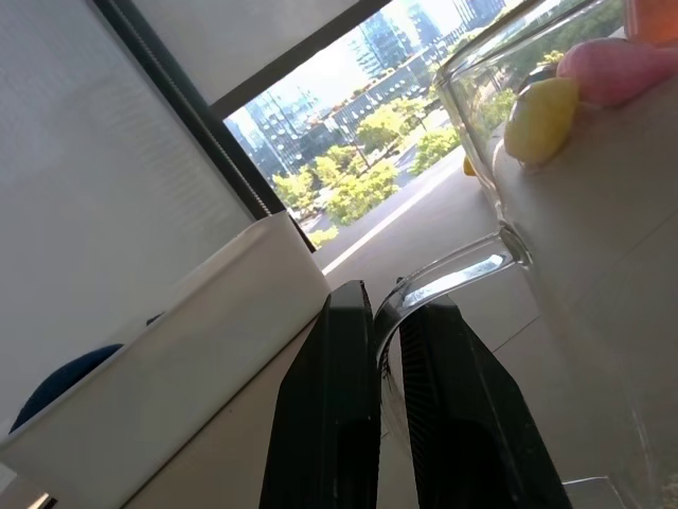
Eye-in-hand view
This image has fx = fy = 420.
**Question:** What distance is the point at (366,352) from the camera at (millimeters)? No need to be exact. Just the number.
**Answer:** 69

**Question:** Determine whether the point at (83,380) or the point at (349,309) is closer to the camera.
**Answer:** point at (349,309)

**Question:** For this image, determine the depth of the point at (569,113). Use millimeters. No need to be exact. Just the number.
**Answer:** 350

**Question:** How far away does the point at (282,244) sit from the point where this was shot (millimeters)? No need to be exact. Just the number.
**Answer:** 353

